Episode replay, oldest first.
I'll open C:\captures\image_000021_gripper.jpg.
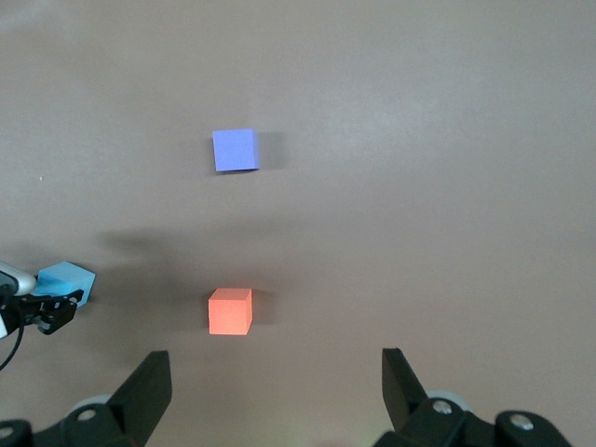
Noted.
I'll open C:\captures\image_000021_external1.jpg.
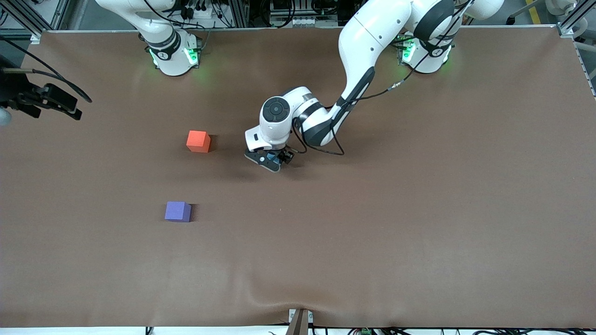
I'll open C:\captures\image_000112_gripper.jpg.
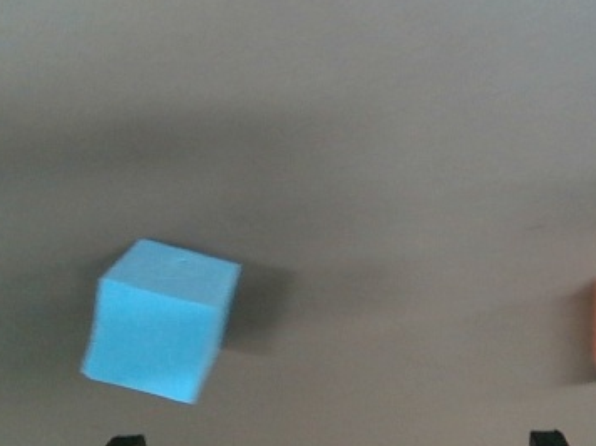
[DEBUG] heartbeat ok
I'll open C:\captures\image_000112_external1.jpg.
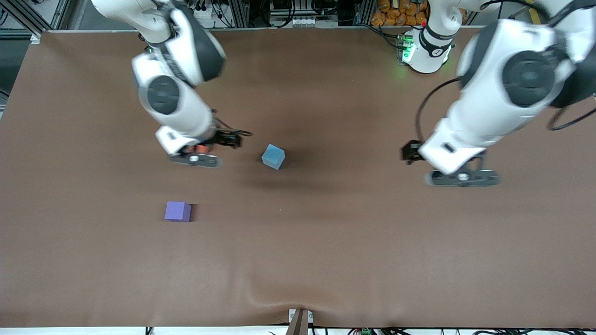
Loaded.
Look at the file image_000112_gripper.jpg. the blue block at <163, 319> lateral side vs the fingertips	left
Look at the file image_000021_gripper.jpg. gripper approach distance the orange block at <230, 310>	41 centimetres
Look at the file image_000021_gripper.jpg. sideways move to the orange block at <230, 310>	left by 10 centimetres
